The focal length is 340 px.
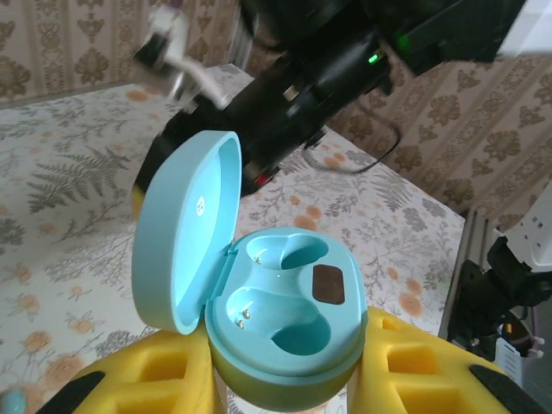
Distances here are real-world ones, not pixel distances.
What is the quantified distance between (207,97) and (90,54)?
0.532 metres

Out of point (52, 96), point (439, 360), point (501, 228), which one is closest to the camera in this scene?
point (439, 360)

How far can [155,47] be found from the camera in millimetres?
221

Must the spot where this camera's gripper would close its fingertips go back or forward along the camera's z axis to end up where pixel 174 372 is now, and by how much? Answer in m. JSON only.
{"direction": "back", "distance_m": 0.027}

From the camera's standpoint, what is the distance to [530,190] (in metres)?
0.714

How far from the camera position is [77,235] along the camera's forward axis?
39.8cm

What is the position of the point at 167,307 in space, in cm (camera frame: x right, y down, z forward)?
(-2.1, 1.9, 6.3)

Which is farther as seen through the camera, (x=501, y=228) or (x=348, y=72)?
(x=501, y=228)

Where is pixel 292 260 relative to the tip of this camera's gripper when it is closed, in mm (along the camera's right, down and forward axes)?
(3, -17, 17)

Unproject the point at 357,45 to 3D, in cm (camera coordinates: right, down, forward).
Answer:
(4.9, -10.2, 20.9)

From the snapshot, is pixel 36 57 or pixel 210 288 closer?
pixel 210 288

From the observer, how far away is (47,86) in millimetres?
570

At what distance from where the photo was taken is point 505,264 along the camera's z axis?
476mm

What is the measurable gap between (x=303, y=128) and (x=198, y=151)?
15.9 centimetres

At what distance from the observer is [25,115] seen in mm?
503

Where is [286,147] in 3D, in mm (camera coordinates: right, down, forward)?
(5, -41, 227)

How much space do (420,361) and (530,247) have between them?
0.469 m

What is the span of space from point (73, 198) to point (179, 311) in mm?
434

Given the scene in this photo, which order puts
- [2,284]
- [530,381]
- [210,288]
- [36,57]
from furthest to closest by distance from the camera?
[36,57]
[530,381]
[2,284]
[210,288]

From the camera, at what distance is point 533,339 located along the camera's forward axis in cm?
54.3

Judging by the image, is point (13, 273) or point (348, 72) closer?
point (348, 72)

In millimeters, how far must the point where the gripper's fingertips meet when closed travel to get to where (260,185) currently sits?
148

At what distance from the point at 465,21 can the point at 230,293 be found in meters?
0.196

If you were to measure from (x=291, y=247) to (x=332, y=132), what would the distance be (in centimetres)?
74.9

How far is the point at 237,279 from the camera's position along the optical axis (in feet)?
0.290

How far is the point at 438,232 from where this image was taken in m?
0.679

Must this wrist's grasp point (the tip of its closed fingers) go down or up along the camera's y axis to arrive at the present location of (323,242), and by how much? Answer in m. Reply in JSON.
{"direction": "up", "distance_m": 0.023}
